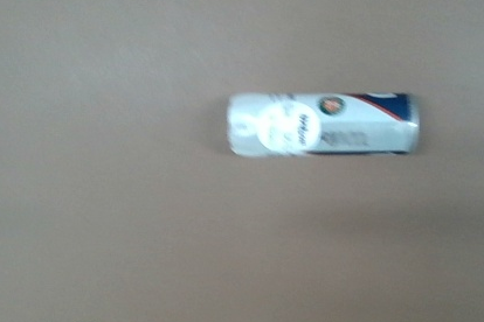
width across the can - 7.0 cm
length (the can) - 21.5 cm
